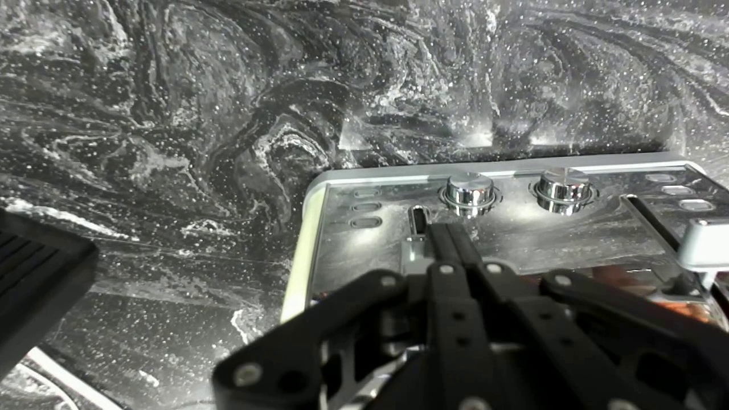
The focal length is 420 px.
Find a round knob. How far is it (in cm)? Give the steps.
Pixel: (469, 188)
Endpoints: (445, 189), (493, 189)
Apparent size = 493 − 445 = 48 px
Physical size ≈ 2.8 cm
Distance = focal length × physical size / apparent size = 420 × 2.8 / 48 = 24.5 cm
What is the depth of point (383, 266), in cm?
21.1
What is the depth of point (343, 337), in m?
0.100
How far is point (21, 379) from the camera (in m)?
0.414
